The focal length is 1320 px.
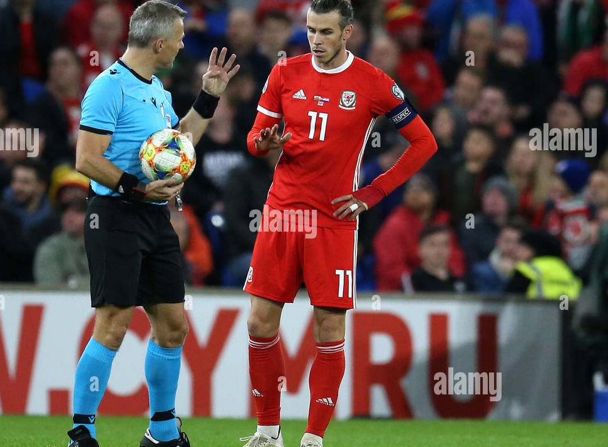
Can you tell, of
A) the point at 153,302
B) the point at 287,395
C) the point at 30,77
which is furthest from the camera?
the point at 30,77

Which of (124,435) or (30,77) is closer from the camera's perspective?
(124,435)

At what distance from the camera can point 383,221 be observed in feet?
45.4

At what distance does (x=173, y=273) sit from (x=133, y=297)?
33 cm

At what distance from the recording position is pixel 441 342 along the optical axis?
12.2 meters

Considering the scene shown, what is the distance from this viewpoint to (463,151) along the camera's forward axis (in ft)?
47.5

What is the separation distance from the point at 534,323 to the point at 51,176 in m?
5.05

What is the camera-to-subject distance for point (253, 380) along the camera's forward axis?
25.0ft

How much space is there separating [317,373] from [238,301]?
4.44m

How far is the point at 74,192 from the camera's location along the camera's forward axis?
1255 cm

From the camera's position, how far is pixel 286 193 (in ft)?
25.1

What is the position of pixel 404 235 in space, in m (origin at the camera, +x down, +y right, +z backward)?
(0.12, 1.00, -13.21)

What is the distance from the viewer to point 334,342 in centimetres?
757

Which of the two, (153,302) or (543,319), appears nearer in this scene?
(153,302)

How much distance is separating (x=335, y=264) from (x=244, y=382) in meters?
4.58

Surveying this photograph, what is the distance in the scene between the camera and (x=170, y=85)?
1447 cm

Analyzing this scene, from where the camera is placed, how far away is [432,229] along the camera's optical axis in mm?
12773

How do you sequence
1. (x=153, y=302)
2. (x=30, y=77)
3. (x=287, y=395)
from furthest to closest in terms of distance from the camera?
(x=30, y=77), (x=287, y=395), (x=153, y=302)

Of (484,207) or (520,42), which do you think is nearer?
(484,207)

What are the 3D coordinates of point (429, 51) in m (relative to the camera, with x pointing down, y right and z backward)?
(-2.12, 1.55, -16.31)

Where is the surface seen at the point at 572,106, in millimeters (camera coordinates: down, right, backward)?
(-1340, 3083, -15192)

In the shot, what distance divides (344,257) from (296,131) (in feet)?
2.59

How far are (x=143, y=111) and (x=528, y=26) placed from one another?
410 inches
